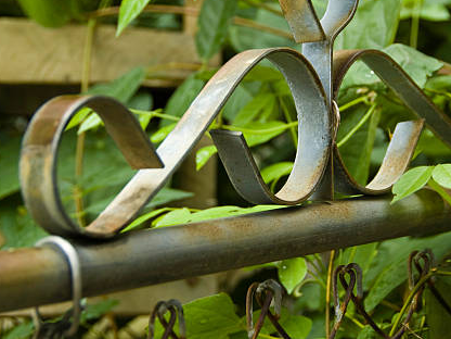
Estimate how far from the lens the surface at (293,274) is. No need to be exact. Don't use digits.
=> ninety-one centimetres
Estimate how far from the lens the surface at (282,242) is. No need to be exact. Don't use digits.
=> seventy-four centimetres
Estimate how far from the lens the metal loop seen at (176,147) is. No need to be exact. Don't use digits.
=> seventy-one centimetres
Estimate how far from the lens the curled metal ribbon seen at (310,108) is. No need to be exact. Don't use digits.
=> seventy-nine centimetres
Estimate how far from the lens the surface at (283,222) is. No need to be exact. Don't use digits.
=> seventy-five centimetres
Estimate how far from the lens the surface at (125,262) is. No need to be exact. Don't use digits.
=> sixty-six centimetres
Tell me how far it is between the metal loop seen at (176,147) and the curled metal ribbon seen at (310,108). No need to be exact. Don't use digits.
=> thirteen centimetres
